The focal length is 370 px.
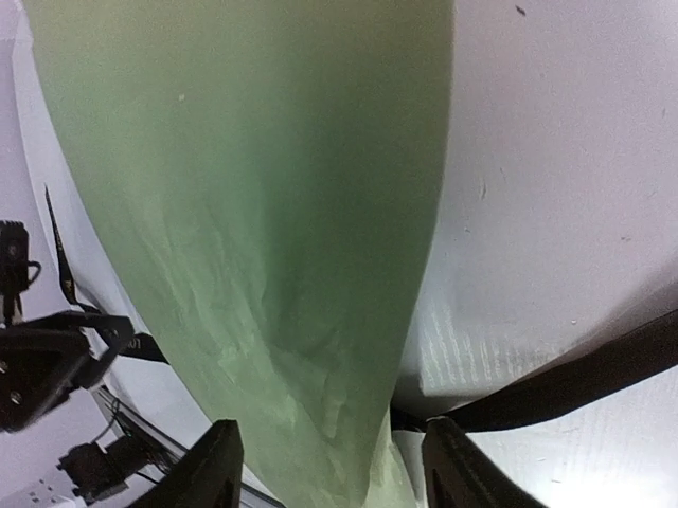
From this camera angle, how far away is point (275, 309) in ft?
0.56

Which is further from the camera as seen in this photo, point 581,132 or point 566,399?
point 566,399

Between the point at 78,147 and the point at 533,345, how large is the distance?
0.37m

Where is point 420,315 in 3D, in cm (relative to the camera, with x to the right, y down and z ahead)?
(3.2, 2.2, 12.8)

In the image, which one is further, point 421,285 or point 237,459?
point 421,285

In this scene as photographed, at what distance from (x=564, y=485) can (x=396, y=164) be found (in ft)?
0.49

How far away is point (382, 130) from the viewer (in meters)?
0.11

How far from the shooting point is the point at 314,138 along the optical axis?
125mm

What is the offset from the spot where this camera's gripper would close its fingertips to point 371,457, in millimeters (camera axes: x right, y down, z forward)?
(19, 55, 76)

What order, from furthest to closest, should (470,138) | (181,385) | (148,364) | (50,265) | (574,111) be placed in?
(50,265)
(148,364)
(181,385)
(470,138)
(574,111)

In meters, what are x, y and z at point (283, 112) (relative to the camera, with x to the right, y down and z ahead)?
(-0.018, -0.053, 0.130)

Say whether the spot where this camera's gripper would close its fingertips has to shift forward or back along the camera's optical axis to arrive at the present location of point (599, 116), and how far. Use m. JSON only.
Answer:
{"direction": "back", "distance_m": 0.021}

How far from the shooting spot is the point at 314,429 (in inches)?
7.38

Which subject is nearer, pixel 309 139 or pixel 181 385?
pixel 309 139

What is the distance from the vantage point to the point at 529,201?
0.305ft

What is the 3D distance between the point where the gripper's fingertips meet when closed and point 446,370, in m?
0.06

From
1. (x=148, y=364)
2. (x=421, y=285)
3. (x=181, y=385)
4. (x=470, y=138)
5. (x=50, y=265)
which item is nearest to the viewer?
(x=470, y=138)

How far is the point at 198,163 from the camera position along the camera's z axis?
0.17 metres

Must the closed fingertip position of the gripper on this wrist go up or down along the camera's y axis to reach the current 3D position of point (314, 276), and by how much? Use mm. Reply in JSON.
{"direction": "up", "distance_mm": 42}

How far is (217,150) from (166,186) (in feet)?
0.19

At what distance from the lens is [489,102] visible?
0.09 metres

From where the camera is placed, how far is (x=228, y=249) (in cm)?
17.8

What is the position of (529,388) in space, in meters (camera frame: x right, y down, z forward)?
(0.069, 0.047, 0.109)

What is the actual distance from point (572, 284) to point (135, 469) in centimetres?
60.9

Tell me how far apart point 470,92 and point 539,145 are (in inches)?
0.96

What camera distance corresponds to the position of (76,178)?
0.30 meters

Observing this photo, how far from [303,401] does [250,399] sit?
0.178ft
